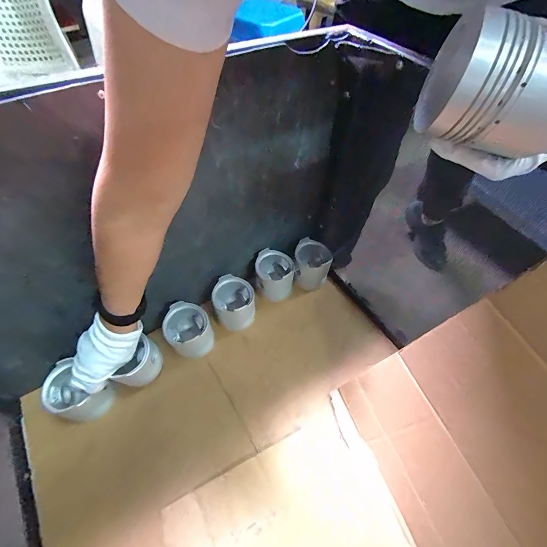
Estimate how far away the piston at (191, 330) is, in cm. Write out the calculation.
Opposite edges: (188, 302), (188, 358)
Actual size: about 11.1 cm
Size in the image = 358 - 302 = 56 px
Focal length: about 300 px
Depth = focal length * actual size / size in the image = 300 * 11.1 / 56 = 59.5 cm
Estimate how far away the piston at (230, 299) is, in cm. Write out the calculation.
Opposite edges: (231, 274), (231, 331)
Actual size: about 12.1 cm
Size in the image = 331 - 274 = 57 px
Depth = focal length * actual size / size in the image = 300 * 12.1 / 57 = 63.7 cm
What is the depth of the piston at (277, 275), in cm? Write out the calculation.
Opposite edges: (274, 249), (274, 302)
Actual size: about 12.0 cm
Size in the image = 302 - 249 = 53 px
Depth = focal length * actual size / size in the image = 300 * 12.0 / 53 = 67.9 cm
